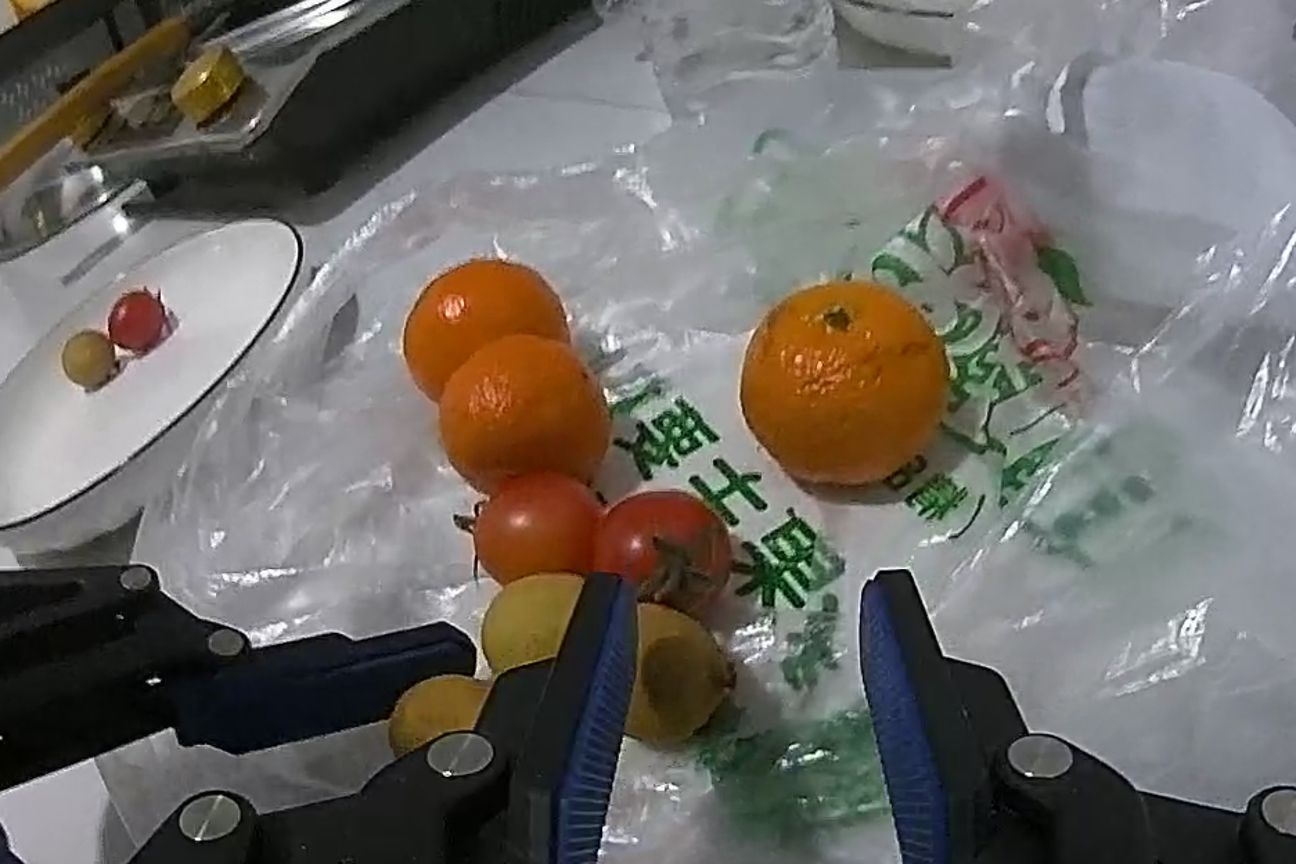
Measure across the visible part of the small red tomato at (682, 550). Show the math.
Physical size ~ 2.6 cm
Endpoints: (598, 527), (729, 564)
Size in the image = sqrt((729 - 598)**2 + (564 - 527)**2) = 136 px
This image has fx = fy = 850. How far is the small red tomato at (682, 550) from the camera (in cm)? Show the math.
Depth = focal length * physical size / size in the image = 850 * 2.6 / 136 = 16.2 cm
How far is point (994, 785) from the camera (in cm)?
7.4
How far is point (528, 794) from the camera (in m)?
0.075
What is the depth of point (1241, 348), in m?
0.154
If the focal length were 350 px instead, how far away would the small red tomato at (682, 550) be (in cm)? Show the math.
Depth = focal length * physical size / size in the image = 350 * 2.6 / 136 = 6.7 cm
